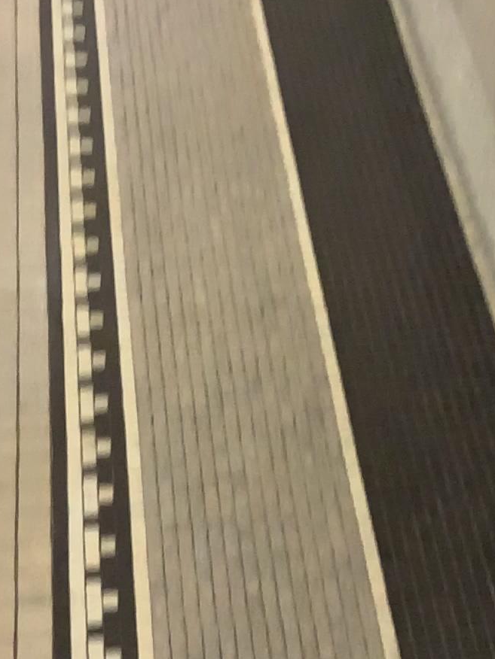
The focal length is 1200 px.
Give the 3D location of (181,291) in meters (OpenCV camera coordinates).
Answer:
(-0.10, -0.06, 1.89)

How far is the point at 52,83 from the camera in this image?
7.25 feet

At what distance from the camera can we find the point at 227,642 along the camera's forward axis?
1.50m

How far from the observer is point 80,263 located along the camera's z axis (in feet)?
6.30

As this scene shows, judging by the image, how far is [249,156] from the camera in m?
2.09

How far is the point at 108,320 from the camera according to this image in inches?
72.4

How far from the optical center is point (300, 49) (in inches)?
90.5

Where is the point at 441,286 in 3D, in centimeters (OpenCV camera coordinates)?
(31, -7, 191)

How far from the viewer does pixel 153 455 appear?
168 cm

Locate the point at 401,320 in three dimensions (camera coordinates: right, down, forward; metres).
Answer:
(0.24, -0.01, 1.86)

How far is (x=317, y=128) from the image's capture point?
2.15m

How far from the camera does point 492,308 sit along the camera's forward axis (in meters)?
1.88
